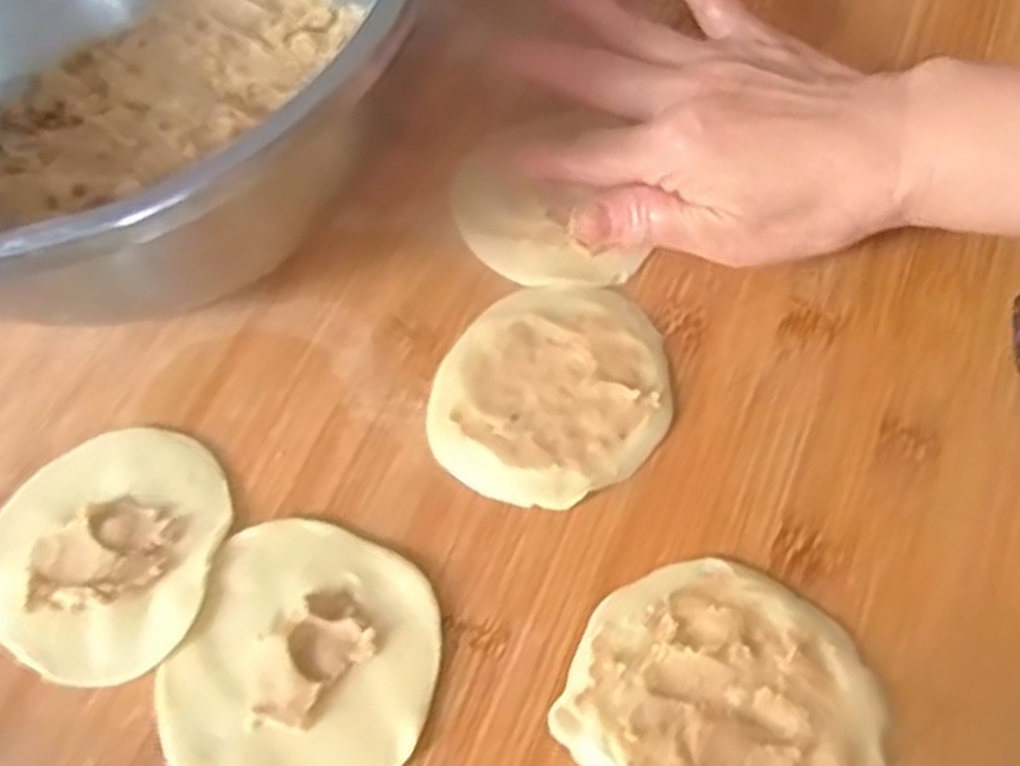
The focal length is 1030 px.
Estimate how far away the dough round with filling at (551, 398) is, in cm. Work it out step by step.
Endpoints: (427, 404), (675, 404)
Physical span ≈ 8.3 cm
Apparent span = 675 − 427 = 248 px
Depth = focal length × physical span / apparent span = 1030 × 8.3 / 248 = 34.5 cm
